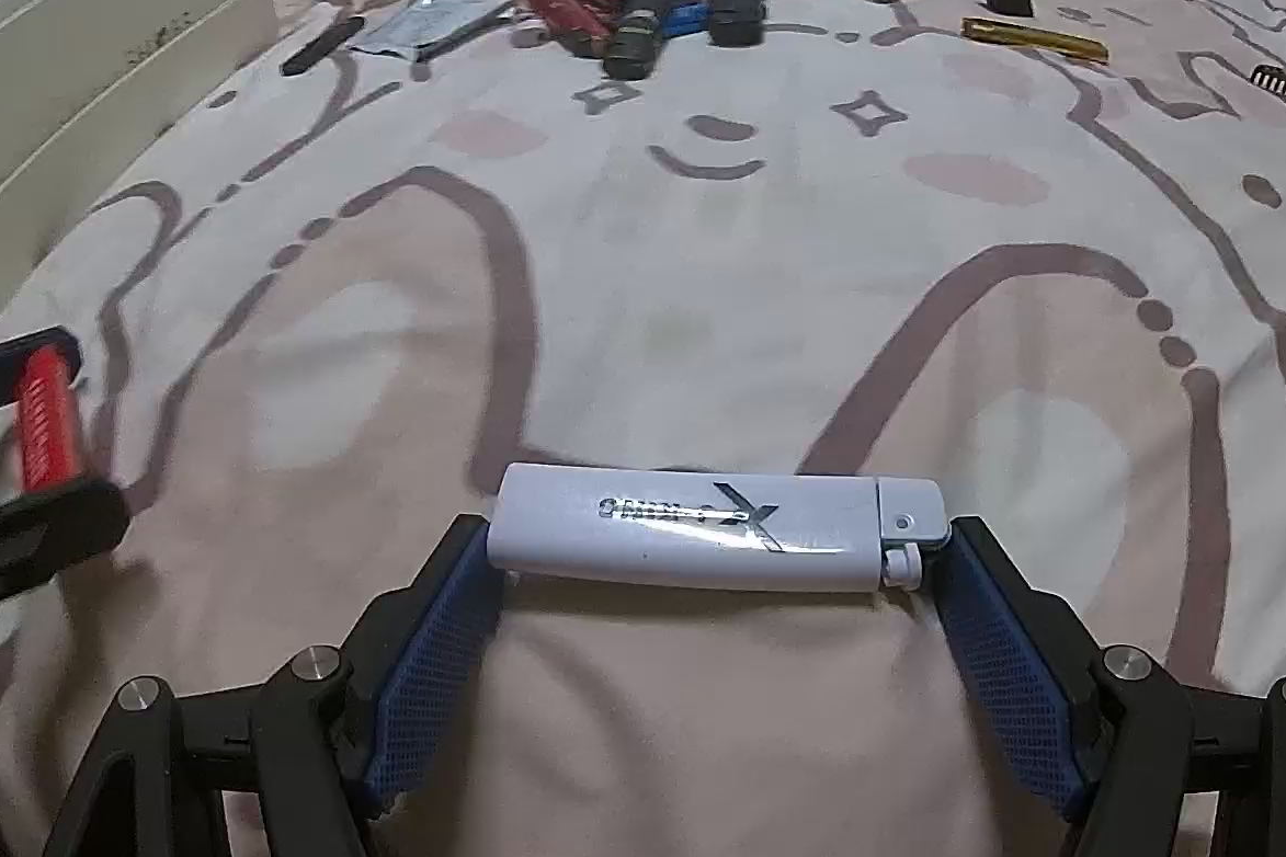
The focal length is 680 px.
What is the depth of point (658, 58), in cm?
27.3
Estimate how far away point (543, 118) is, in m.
0.235
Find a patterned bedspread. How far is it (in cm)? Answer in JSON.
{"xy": [1126, 305], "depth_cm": 16.0}
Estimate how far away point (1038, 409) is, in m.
0.139
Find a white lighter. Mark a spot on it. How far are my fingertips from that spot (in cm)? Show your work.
Where the fingertips would meet: pixel (726, 536), depth ~ 12.9 cm
White lighter: pixel (583, 523), depth ~ 10.9 cm
Ahead = object depth - fingertip depth = 10.9 - 12.9 = -2.0 cm
Right of the fingertips ~ -2.4 cm
Down from the fingertips ~ -0.7 cm
Total distance = sqrt(ahead**2 + right**2 + down**2) = sqrt((-2.0)**2 + (-2.4)**2 + (-0.7)**2) = 3.2 cm
